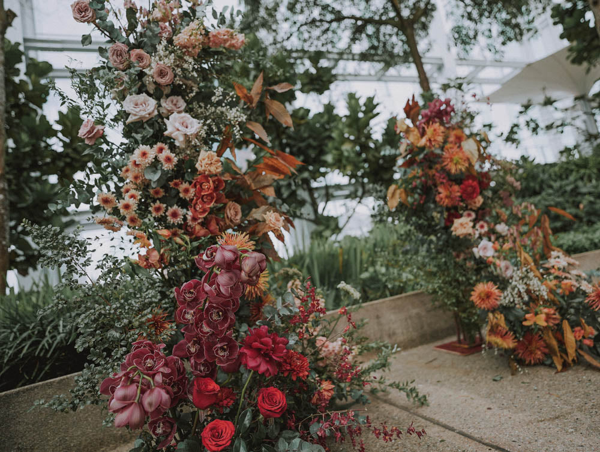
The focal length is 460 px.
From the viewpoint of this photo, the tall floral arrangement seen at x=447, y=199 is 68.9 inches away.
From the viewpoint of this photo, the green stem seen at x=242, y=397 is 43.2 inches away.
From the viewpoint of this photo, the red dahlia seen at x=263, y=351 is 42.3 inches away.
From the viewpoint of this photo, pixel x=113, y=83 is 54.5 inches away.
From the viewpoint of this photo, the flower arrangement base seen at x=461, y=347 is 77.5 inches away.
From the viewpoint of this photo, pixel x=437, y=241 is 73.6 inches away.
